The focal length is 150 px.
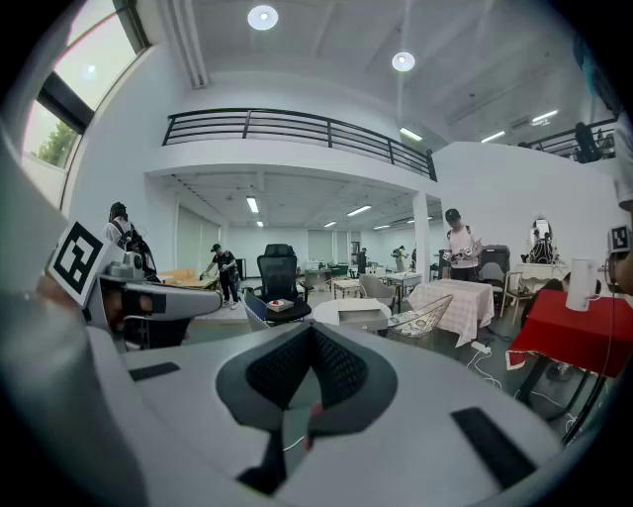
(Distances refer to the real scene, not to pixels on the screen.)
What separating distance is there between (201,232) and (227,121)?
3575mm

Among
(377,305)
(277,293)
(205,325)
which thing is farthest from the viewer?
(205,325)

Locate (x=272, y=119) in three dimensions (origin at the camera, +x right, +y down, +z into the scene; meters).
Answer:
(-0.748, -2.369, 2.149)

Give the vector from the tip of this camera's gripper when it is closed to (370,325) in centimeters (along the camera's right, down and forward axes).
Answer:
(27.8, 30.8, 53.7)

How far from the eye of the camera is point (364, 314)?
76.1cm

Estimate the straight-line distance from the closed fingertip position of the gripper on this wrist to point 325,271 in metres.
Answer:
4.763

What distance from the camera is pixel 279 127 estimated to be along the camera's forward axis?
7.232ft

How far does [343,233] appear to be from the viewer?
6154mm

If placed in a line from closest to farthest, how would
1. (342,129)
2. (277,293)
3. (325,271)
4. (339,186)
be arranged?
(277,293), (342,129), (339,186), (325,271)

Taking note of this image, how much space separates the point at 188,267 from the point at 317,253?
15.184 feet

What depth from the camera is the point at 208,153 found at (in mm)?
1716

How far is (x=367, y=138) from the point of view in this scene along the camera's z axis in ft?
8.916

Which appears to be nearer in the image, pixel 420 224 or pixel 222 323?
pixel 222 323

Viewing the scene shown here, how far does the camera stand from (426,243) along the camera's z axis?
2909mm

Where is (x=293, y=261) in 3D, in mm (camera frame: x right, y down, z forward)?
(-273, 163, 1965)

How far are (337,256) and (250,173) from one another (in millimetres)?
4537

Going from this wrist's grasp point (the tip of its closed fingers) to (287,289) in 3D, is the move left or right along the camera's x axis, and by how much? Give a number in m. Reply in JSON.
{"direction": "left", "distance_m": 0.331}

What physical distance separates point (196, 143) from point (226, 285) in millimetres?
3158

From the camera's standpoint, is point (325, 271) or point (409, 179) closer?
point (409, 179)

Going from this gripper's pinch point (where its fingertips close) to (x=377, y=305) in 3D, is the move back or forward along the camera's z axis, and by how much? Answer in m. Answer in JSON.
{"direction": "forward", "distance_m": 0.677}

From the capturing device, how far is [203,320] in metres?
2.251

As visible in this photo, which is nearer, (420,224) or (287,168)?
(287,168)

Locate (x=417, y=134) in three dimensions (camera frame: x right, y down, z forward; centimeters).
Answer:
(404.5, -448.8, 421.8)

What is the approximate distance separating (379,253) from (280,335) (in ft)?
22.909

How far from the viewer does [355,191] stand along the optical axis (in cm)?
371.2

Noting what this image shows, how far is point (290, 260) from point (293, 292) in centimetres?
41.6

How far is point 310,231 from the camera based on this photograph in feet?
20.118
